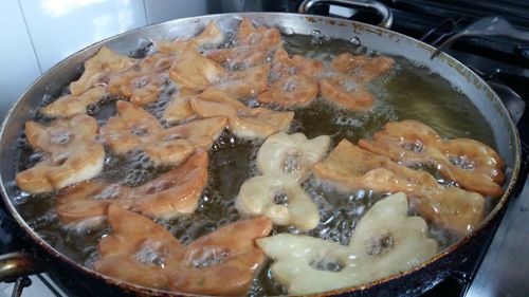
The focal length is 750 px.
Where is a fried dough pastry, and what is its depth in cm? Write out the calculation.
Pixel: (354, 260)
Edges: (272, 271), (426, 233)
Size in the image = sqrt((426 - 272)**2 + (271 - 233)**2) = 159 px
Real size ~ 12.0 cm
Distance from the camera = focal length * real size / size in the image = 750 * 12.0 / 159 = 56.6 cm
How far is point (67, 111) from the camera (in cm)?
71.9
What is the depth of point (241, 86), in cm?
74.0
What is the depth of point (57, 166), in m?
0.64
